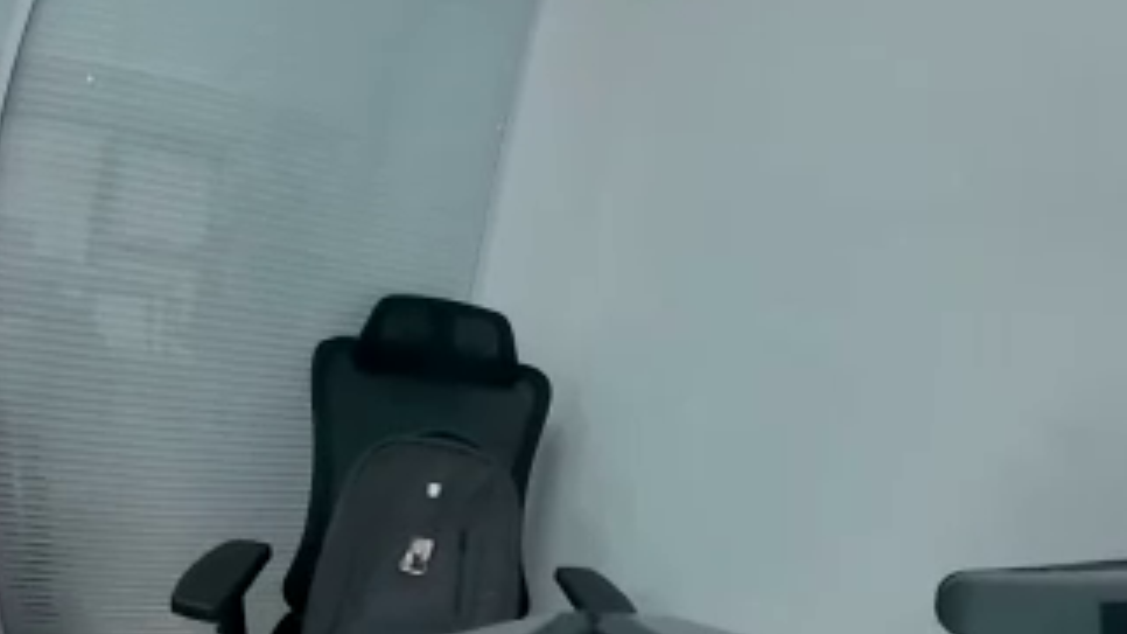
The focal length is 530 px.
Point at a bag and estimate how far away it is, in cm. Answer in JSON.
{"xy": [425, 534], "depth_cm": 89.1}
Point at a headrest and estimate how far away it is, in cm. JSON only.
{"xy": [439, 341], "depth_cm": 115.3}
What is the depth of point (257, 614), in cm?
111.9
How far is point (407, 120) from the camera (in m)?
1.126
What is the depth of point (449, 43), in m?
1.139
